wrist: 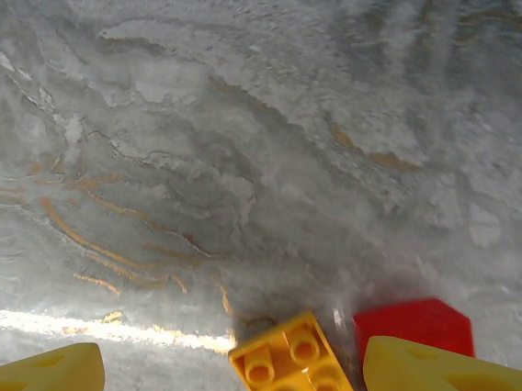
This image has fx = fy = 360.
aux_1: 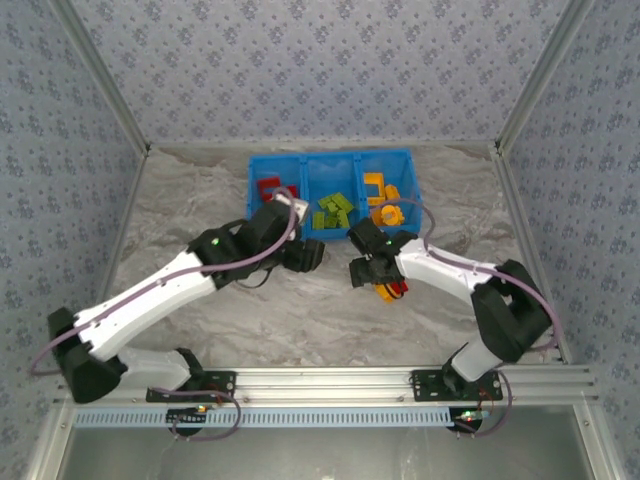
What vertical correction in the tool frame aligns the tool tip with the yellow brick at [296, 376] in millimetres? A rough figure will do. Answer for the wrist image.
Down: 25 millimetres.
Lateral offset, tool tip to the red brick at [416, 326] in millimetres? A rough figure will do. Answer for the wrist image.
Right: 61 millimetres.
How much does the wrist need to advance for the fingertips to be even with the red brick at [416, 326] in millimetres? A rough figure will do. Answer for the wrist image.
Approximately 22 millimetres.
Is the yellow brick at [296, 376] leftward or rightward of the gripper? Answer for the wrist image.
Right.
